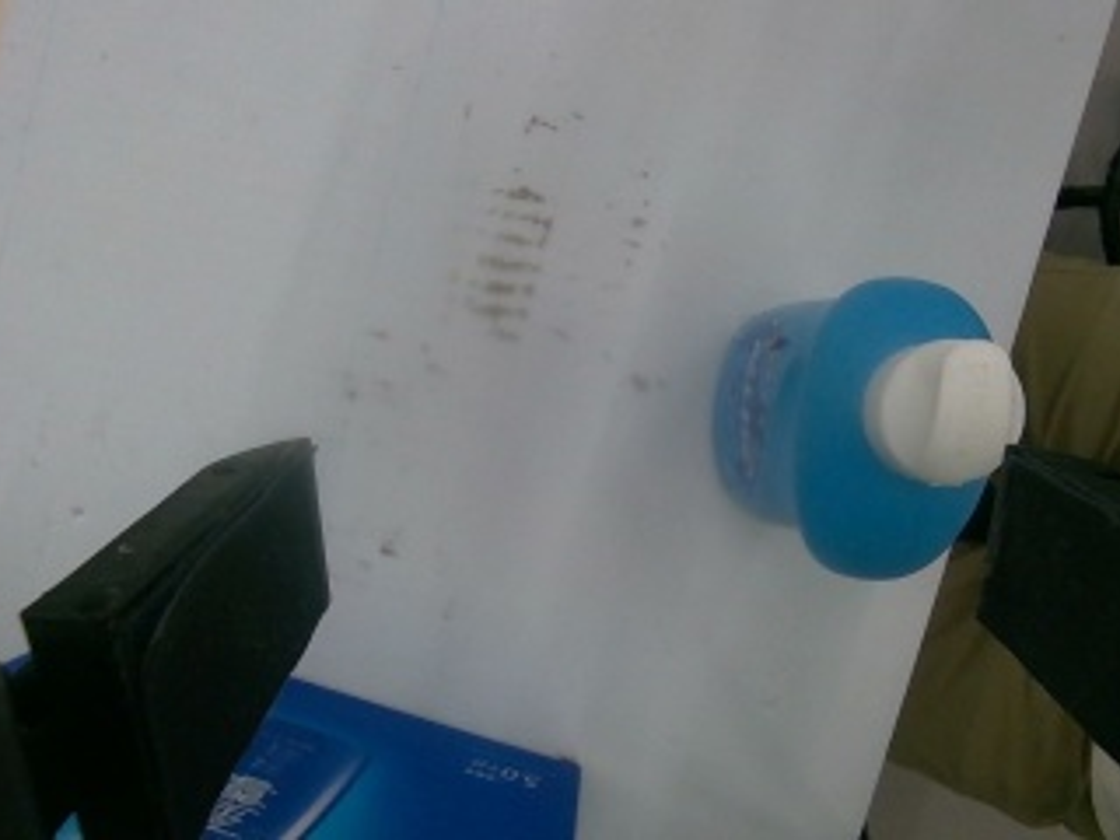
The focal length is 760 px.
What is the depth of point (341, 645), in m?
0.368
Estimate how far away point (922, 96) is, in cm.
34.9
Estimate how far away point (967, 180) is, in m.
0.351
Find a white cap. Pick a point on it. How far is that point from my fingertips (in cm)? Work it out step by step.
Where the fingertips would meet: at (640, 471), depth ≈ 11.4 cm
White cap: at (943, 411), depth ≈ 16.3 cm
Forward = object depth − fingertip depth = 16.3 − 11.4 = 4.9 cm
Right of the fingertips ≈ 6.9 cm
Down from the fingertips ≈ -1.0 cm
Distance = √(forward² + right² + down²) = √(4.9² + 6.9² + (-1.0)²) = 8.5 cm
